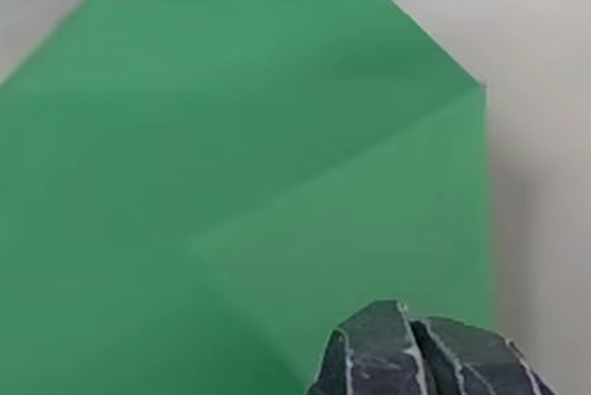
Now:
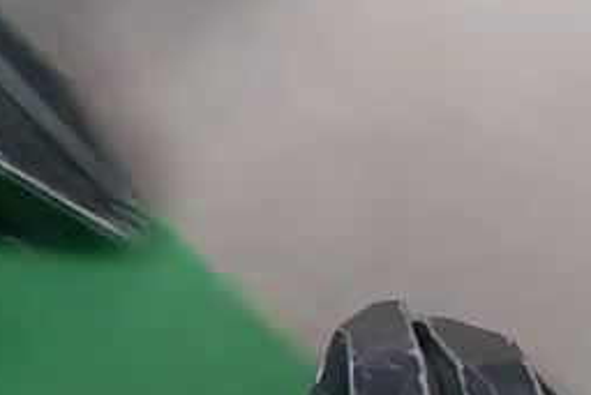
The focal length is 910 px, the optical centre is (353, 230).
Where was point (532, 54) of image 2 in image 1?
[568, 248]
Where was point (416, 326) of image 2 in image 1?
on the gripper
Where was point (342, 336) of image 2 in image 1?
on the gripper
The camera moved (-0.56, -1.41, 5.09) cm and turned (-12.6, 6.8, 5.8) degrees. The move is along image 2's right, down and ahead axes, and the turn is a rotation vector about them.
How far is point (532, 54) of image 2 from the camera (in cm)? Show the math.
Match in image 1: (568, 248)
Lens distortion: small
Without the rotation = (568, 248) rotated by (12.6, -6.8, -5.8) degrees = (450, 31)
Shift in x = 450 − 532 = -82 px
Pixels from centre = 450 − 353 = 97 px
Depth = (focal length × move right − pixels from centre × move ahead) ÷ shift = (910 × (-0.56) − 97 × 5.09) ÷ (-82) = (-509.6 − 493.73) ÷ (-82) = -1003.33 ÷ (-82) = 12.2 cm
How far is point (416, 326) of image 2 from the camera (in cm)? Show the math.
Match in image 1: it moves with the camera, so can't triangulate
Depth ≈ 9.6 cm
